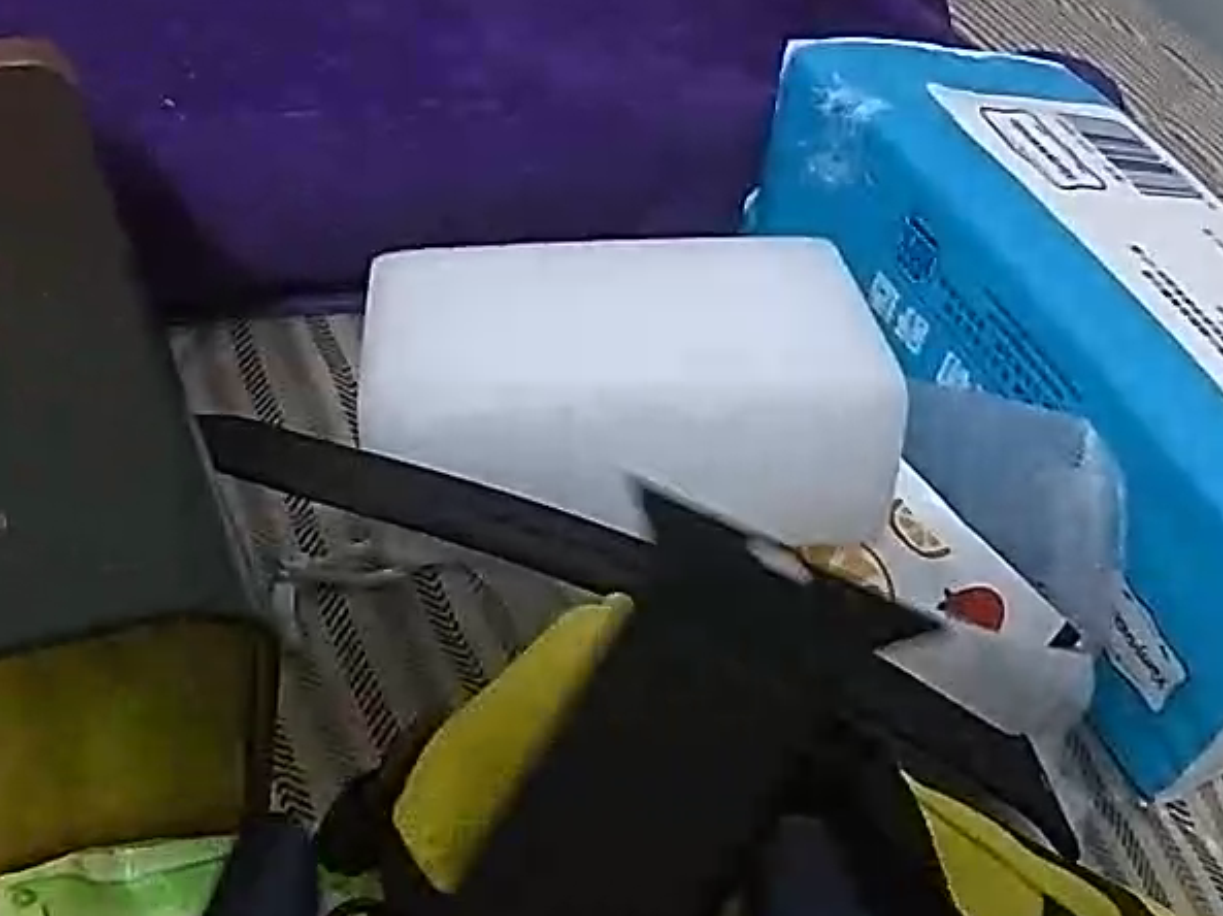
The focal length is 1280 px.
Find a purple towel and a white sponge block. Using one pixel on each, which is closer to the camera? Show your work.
Purple towel: pixel (347, 29), depth ≈ 30.5 cm
White sponge block: pixel (726, 374), depth ≈ 18.2 cm
Compare the depths: 18.2 < 30.5
Answer: white sponge block
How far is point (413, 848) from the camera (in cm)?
10.9
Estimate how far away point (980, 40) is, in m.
0.421
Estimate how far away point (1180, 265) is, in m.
0.206
